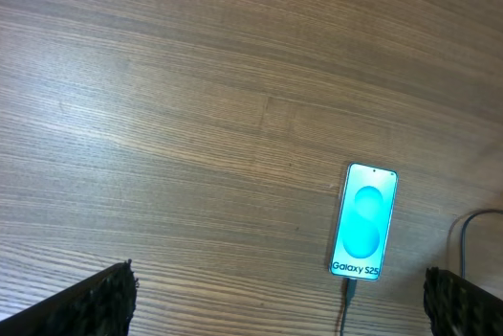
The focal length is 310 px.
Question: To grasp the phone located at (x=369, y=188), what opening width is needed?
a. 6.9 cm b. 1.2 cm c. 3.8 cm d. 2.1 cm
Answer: a.

